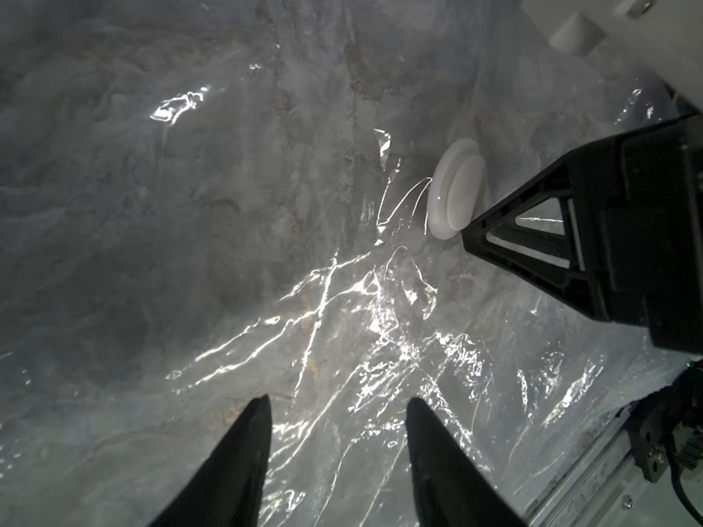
What's the range from the camera to the point at column 128, row 150? Answer in a sentence.
Answer:
That's 11.7 cm.
What depth would a depth sensor at the camera report for the point at column 106, row 481? Answer in a sentence.
Answer:
The point at column 106, row 481 sits about 12.6 cm away.
Does the point at column 610, row 375 fall at a range of less than 60 cm from the camera? Write 1 for yes and 0 for no.
Answer:
1
Depth to the point at column 613, row 191, please. Tell me briefly.
Answer:
Roughly 11.0 cm.
What depth does the camera see the point at column 622, row 276 at? Answer in a sentence.
Answer:
Its depth is about 11.4 cm.
What distance is the point at column 182, row 324 from the camera at? Tell me briefly.
Answer:
13.2 cm, roughly.
